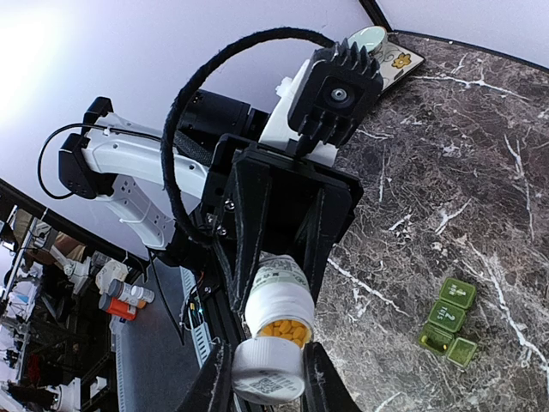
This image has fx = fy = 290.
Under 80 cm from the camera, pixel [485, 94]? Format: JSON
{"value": true}
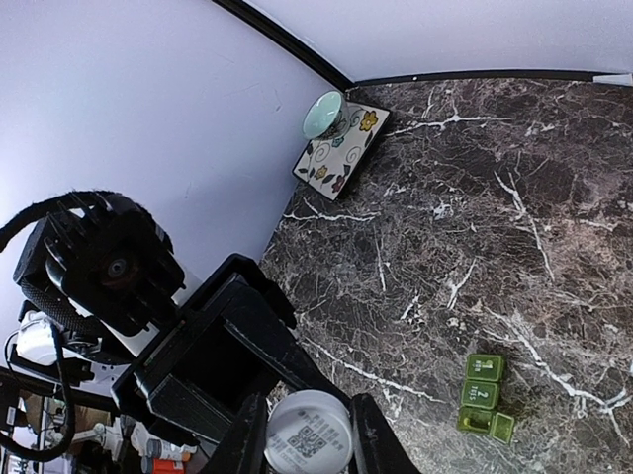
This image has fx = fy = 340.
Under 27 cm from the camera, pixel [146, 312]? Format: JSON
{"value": true}
